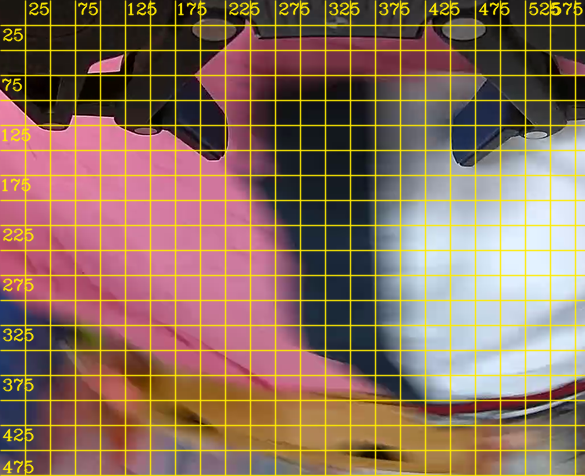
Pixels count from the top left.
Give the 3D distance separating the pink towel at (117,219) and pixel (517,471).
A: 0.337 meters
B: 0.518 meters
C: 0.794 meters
B
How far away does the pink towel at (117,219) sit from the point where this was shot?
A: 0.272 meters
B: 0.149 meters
A
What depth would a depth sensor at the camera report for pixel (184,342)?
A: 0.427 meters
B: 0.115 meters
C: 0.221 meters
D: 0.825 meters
A
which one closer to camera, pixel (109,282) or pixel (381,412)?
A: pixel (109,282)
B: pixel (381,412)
A
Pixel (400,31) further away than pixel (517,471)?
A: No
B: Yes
A
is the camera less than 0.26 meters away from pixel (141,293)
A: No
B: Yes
A
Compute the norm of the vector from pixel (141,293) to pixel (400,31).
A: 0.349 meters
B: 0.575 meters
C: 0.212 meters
A
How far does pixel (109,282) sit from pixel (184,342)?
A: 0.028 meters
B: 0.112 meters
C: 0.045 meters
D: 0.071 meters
B
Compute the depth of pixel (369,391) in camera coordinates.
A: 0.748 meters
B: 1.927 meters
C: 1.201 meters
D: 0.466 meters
D
